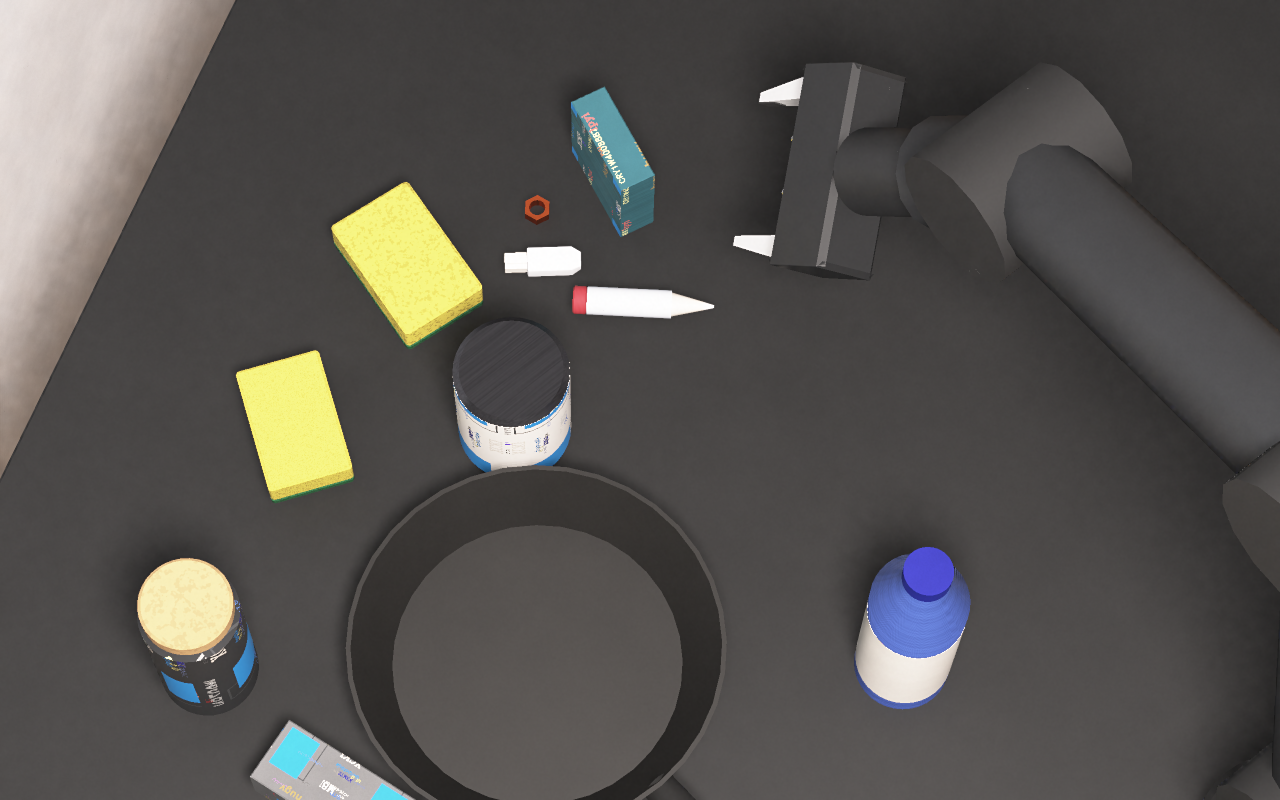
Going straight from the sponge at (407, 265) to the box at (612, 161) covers 0.15 m.
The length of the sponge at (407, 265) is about 0.10 m.
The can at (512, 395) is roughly 0.07 m across.
